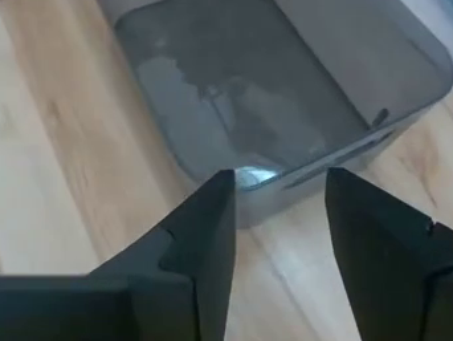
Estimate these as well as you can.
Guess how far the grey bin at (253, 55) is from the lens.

roughly 30.2cm

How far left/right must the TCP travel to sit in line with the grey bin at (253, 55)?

left 0.2cm

